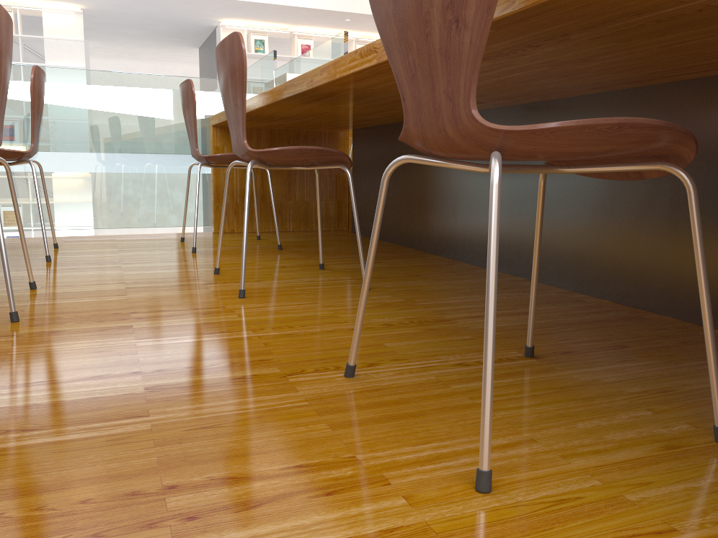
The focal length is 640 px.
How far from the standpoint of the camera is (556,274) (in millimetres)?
1930

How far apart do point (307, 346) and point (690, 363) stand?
2.34ft

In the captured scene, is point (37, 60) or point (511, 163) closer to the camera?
point (511, 163)

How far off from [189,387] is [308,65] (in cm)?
357

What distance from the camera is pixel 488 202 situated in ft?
7.39

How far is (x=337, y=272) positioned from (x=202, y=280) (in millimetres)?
447

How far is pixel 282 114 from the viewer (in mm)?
2538

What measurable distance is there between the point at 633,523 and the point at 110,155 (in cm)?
304

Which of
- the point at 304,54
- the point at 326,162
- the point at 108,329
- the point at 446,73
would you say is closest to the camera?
the point at 446,73

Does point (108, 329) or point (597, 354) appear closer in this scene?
point (597, 354)

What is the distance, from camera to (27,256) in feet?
5.75

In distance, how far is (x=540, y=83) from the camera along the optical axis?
1.57 meters

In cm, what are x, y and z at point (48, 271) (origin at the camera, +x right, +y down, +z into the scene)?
(-102, 1, 210)

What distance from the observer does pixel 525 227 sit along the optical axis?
81.0 inches

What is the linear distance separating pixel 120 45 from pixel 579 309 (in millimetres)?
10801

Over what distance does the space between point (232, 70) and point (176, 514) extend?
1.33 meters

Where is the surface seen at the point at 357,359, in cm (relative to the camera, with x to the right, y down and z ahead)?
(0, 17, 117)

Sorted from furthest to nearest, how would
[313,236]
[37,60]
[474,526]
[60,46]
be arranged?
1. [37,60]
2. [60,46]
3. [313,236]
4. [474,526]

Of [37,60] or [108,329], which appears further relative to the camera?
[37,60]

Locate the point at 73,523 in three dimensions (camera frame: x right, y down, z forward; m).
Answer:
(-0.28, 0.25, 0.62)

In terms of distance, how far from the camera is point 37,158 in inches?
119

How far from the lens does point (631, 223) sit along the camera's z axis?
165 centimetres

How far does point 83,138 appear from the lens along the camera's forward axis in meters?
3.09
